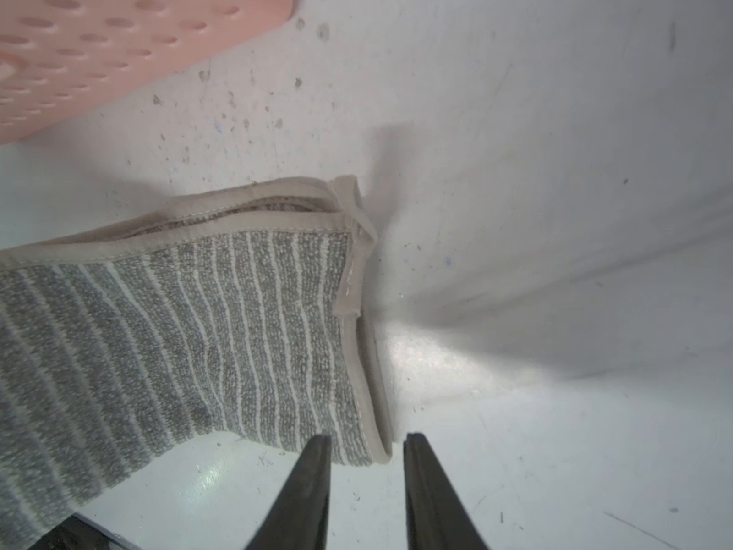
Side offset from my fingertips to the pink basket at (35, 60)? -> left: 12.1cm
2.9cm forward along the gripper axis — would that still leave it short of the pink basket? -> yes
From the end effector's own viewpoint, up or down to point at the pink basket? -> up
